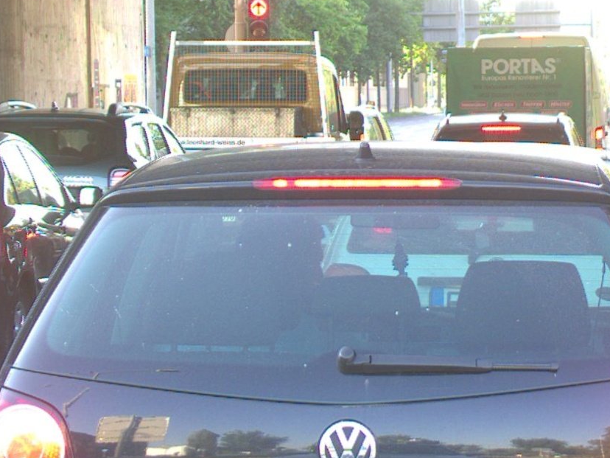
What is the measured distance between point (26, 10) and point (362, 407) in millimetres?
26492

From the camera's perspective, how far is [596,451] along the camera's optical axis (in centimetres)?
474

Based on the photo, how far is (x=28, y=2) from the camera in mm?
30790

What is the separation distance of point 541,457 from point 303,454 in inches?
17.3

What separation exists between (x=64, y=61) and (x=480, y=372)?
27.8 metres

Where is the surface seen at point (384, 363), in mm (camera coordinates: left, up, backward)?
(-164, -275, -5209)

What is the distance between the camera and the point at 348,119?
95.9ft

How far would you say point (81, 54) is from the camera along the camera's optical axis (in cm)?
3319

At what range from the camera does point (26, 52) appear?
30.8m

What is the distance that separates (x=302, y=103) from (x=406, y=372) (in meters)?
24.7

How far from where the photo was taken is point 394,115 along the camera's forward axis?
37764 millimetres

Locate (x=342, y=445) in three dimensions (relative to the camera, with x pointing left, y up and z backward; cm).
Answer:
(-7, -40, -472)

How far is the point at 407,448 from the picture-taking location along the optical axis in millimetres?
4646

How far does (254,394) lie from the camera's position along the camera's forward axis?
15.4 feet

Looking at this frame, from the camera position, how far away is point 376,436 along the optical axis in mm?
4655

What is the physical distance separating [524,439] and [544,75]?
80.0 feet

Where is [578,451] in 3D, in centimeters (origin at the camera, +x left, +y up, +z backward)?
(-52, -42, -479)

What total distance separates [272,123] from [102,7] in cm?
673
